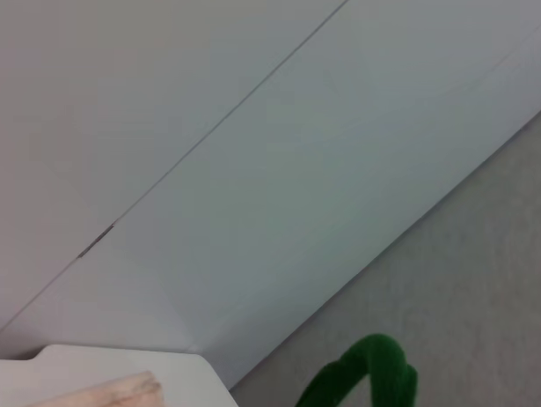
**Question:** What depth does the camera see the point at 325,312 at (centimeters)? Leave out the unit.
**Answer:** 118.5

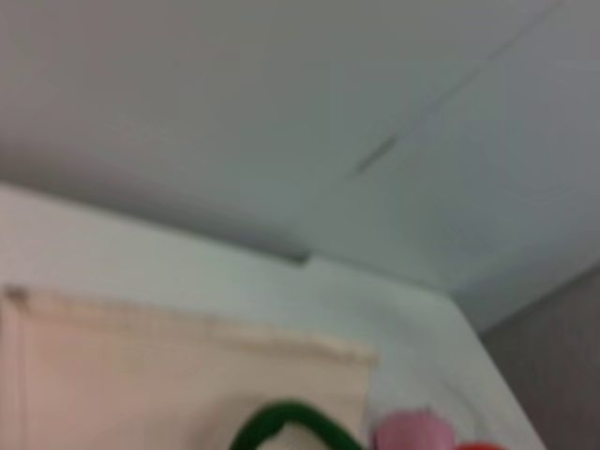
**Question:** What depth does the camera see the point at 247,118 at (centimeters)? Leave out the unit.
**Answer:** 43.2

